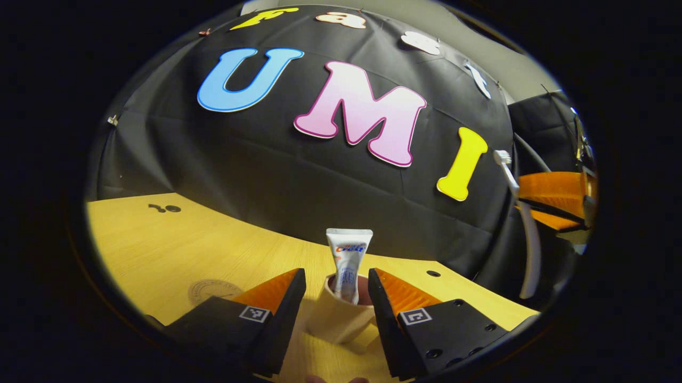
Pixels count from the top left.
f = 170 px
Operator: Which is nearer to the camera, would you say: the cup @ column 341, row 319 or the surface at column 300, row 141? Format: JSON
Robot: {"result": "cup @ column 341, row 319"}
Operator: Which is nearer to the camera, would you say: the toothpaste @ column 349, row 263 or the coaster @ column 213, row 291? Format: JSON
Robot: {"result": "toothpaste"}
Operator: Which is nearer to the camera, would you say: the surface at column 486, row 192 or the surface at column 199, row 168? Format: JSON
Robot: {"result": "surface at column 199, row 168"}
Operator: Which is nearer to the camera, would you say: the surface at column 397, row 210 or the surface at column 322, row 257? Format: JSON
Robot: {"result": "surface at column 322, row 257"}
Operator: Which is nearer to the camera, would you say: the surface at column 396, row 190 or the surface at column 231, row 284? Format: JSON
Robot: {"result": "surface at column 231, row 284"}
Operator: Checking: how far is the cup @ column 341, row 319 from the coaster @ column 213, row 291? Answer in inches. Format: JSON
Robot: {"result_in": 7.6}
